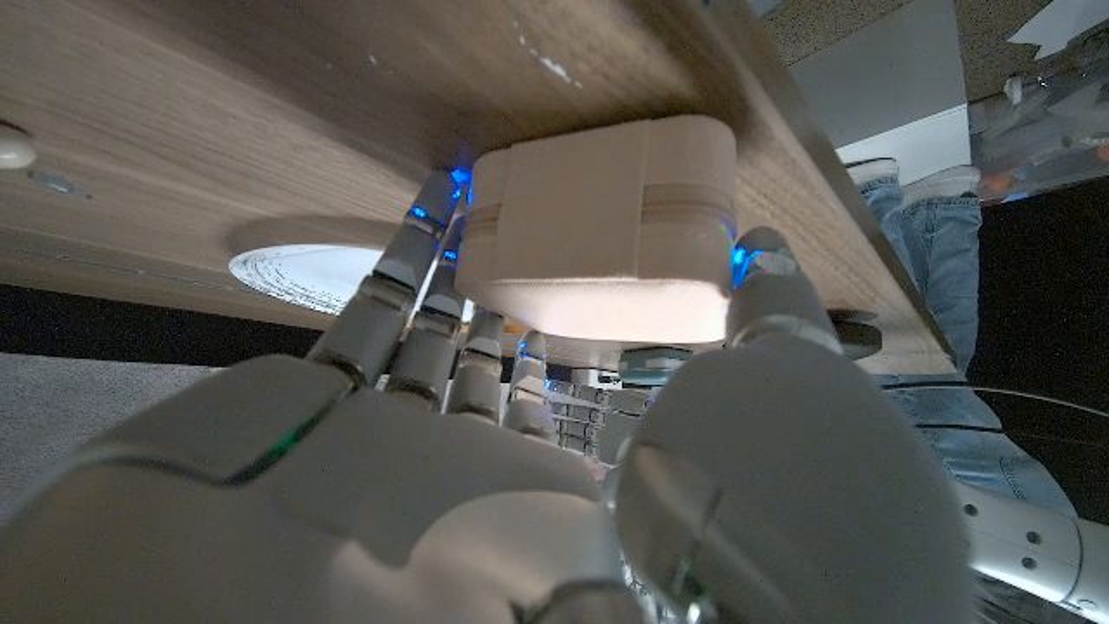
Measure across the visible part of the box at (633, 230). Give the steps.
Real size ≈ 8.1 cm
Opposite edges: (465, 230), (735, 230)
Size in pixels = 735 − 465 = 270 px
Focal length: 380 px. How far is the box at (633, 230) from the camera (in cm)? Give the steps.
Distance = focal length × real size / size in pixels = 380 × 8.1 / 270 = 11.4 cm
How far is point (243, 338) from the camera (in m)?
0.580
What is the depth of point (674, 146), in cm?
10.4
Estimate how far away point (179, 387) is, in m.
0.514
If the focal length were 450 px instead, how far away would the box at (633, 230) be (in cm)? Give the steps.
Distance = focal length × real size / size in pixels = 450 × 8.1 / 270 = 13.5 cm
